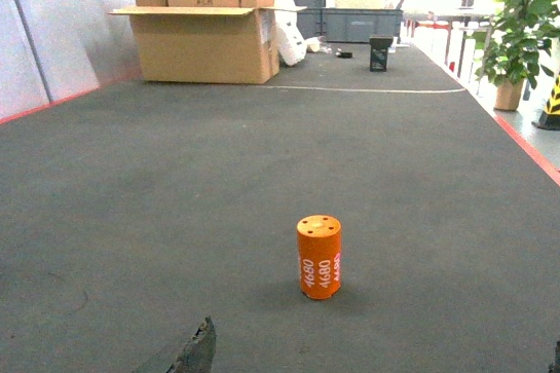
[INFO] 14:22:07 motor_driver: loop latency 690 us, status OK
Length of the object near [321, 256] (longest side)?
I'd guess 0.09 m.
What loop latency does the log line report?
690 us
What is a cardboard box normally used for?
It is normally used for storing or shipping things.
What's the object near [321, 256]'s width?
Around 0.04 m across.
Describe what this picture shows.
An orange cylinder printed with white numbers stands on a dark grey surface, with a cardboard box and a leafy plant in the background.
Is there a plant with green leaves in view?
Yes, there is a plant with green leaves.
